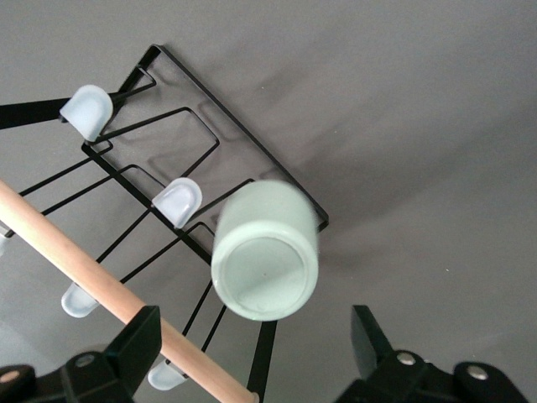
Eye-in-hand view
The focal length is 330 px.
Question: Estimate the cup at pixel (265, 262)'s real width, not how big it looks in the image. Give it in mm. Format: JSON
Answer: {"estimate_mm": 55}

Question: what depth is the cup at pixel (265, 262) at
Give it in mm. Format: JSON
Answer: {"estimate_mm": 171}

Question: Estimate the distance that separates the wooden rod handle at pixel (19, 216) and the cup at pixel (265, 262). Give it in mm. Format: JSON
Answer: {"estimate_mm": 124}

Question: Estimate how far from the lens the wooden rod handle at pixel (19, 216) is. Give it in mm. Format: JSON
Answer: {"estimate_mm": 159}

